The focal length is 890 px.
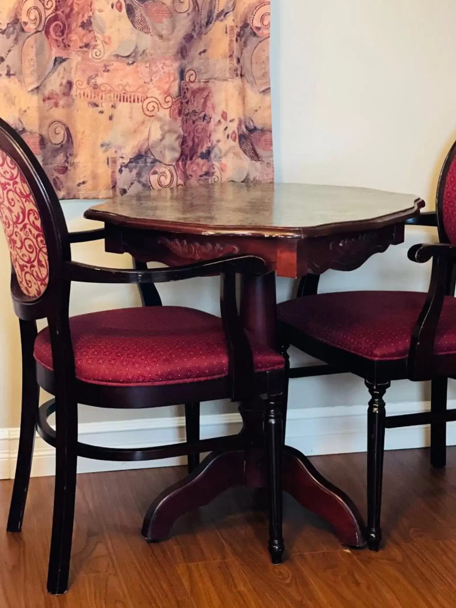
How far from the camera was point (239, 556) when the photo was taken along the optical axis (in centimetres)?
199

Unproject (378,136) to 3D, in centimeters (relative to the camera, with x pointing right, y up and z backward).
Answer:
(43, 47, -250)

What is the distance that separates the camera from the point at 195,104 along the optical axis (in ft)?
7.76

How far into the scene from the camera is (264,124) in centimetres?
238

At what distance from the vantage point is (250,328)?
2.07m

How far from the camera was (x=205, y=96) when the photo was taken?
2.36 meters

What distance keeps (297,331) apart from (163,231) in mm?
519

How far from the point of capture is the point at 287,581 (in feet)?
6.16

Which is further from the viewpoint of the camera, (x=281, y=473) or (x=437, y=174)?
(x=437, y=174)

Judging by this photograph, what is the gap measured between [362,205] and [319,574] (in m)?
0.80

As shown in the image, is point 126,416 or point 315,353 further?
point 126,416

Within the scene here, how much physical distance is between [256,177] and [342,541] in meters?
0.98

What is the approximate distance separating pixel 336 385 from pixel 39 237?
3.78 ft

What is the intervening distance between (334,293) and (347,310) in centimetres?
16

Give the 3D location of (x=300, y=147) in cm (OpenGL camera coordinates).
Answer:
(20, 44, -247)

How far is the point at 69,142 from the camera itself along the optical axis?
2.31 metres

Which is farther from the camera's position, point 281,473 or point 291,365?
point 291,365

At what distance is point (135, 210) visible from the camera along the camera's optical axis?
1976 millimetres

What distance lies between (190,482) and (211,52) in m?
1.11

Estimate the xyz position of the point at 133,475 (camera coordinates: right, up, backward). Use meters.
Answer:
(-0.26, -0.47, -2.48)

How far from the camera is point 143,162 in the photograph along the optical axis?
235cm
